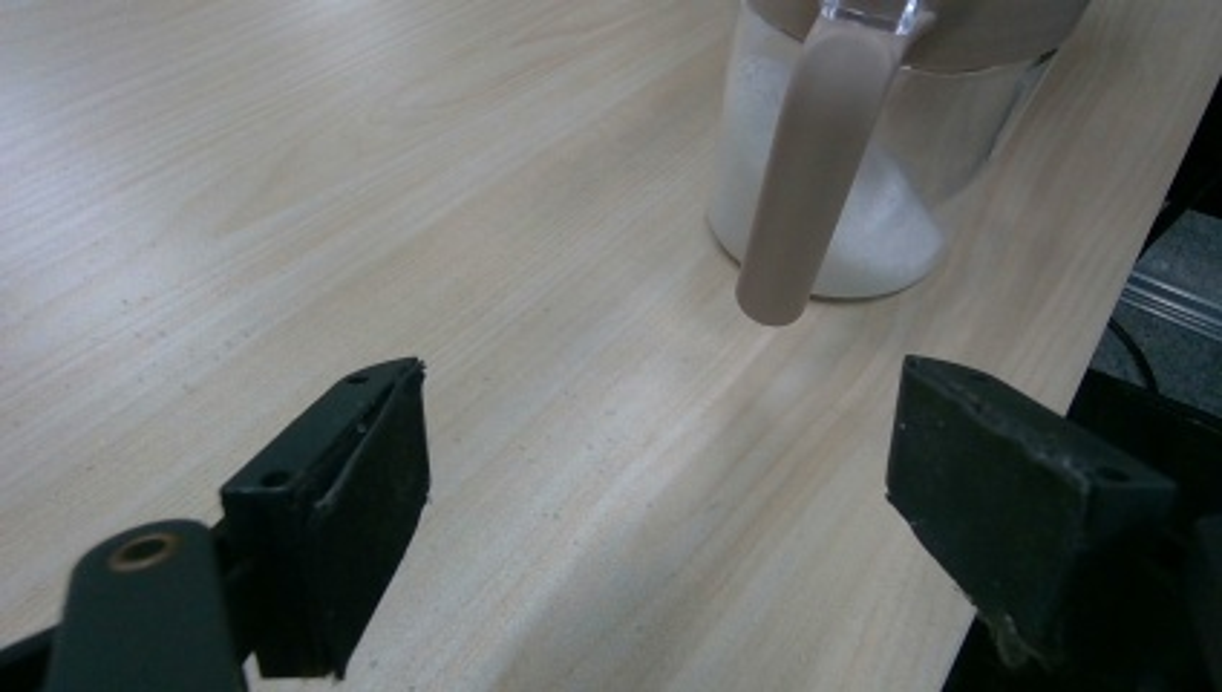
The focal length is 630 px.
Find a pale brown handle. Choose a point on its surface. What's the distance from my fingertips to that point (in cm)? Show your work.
Where the fingertips would meet: at (664, 387), depth ≈ 11.4 cm
Pale brown handle: at (814, 165), depth ≈ 12.6 cm
Forward = object depth − fingertip depth = 12.6 − 11.4 = 1.2 cm
Right of the fingertips ≈ 3.1 cm
Down from the fingertips ≈ -4.4 cm
Distance = √(forward² + right² + down²) = √(1.2² + 3.1² + (-4.4)²) = 5.5 cm
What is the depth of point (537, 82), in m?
0.273
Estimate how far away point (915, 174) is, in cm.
15.9
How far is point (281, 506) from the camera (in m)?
0.061
